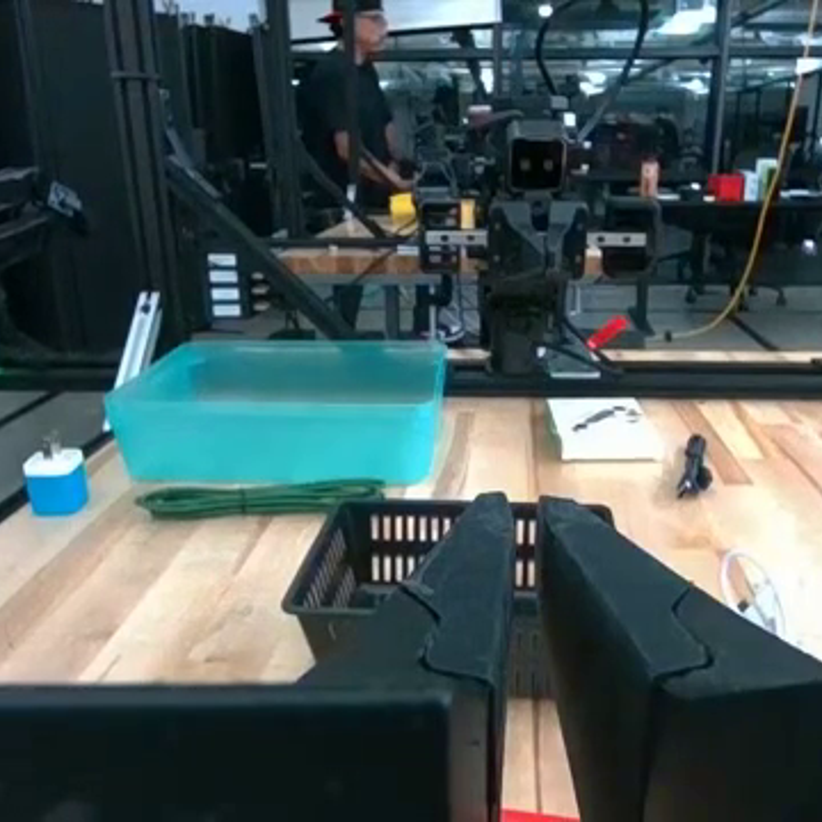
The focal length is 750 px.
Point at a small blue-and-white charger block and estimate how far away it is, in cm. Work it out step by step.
Position in the image: (55, 487)
Endpoints: (53, 453), (59, 515)
Size in pixels = √((59 - 53)² + (515 - 453)²) = 62 px
Real size ≈ 4.4 cm
Depth = focal length · real size / size in pixels = 750 · 4.4 / 62 = 53.2 cm
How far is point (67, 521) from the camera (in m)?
0.515
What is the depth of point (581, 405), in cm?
68.9
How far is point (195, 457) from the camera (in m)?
0.566
